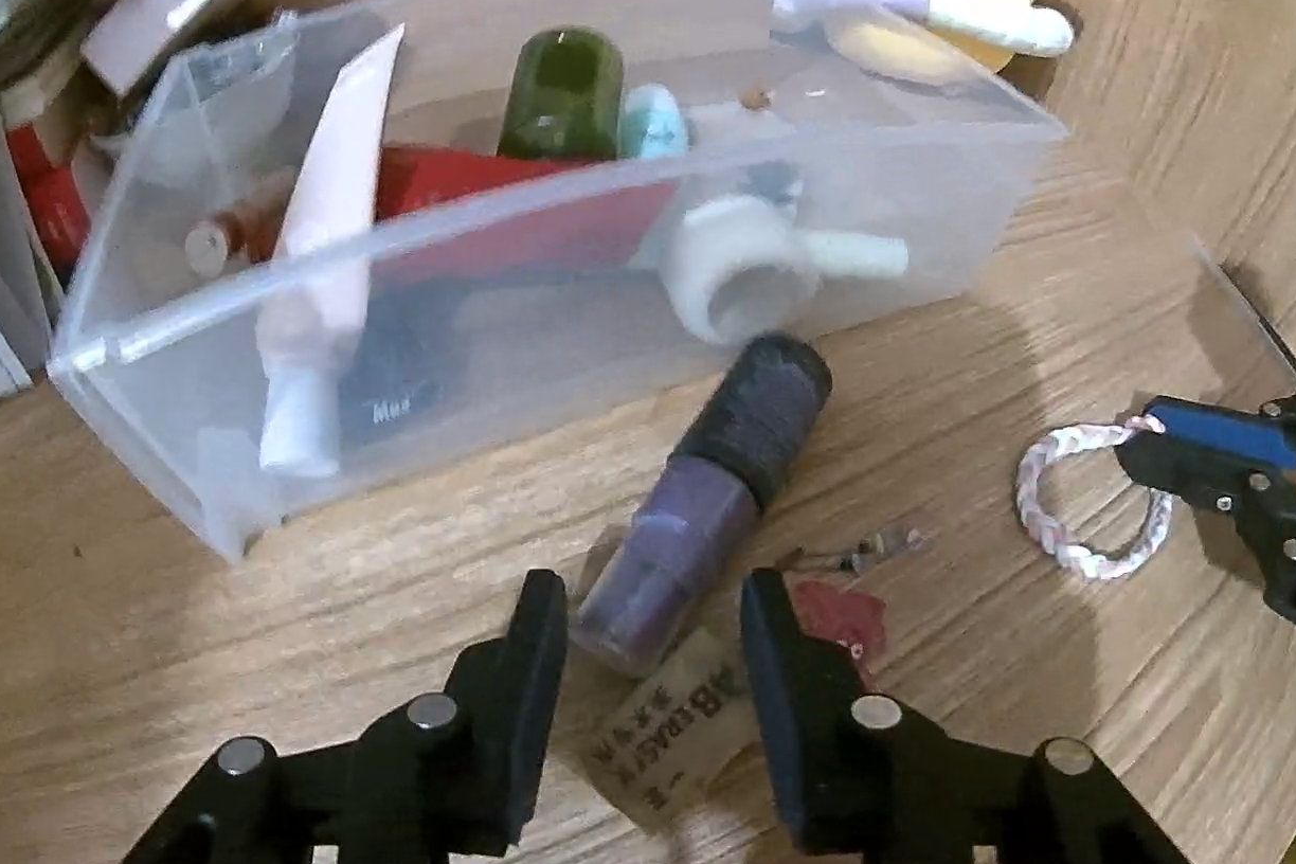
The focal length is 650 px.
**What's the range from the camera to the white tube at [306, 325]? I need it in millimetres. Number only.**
103

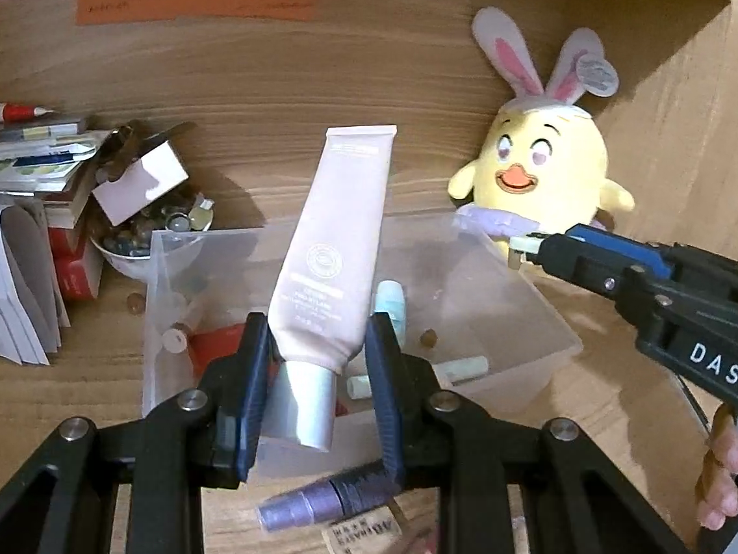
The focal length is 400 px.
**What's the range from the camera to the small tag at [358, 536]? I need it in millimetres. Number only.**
164

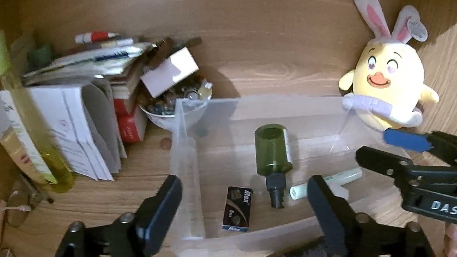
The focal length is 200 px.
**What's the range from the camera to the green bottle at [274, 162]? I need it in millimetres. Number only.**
205

